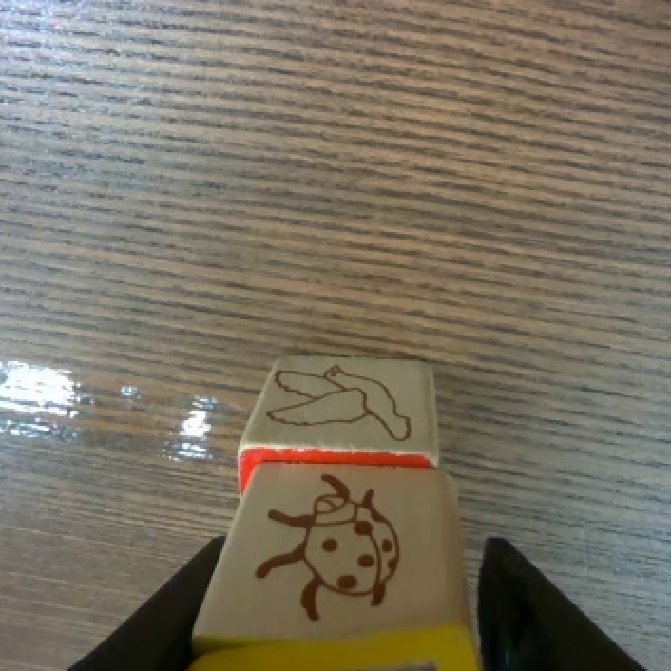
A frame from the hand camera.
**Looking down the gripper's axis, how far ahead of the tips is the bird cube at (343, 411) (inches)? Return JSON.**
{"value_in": 0.5}

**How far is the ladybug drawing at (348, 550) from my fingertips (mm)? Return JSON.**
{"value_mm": 20}

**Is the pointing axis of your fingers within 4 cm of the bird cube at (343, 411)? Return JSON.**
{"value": true}

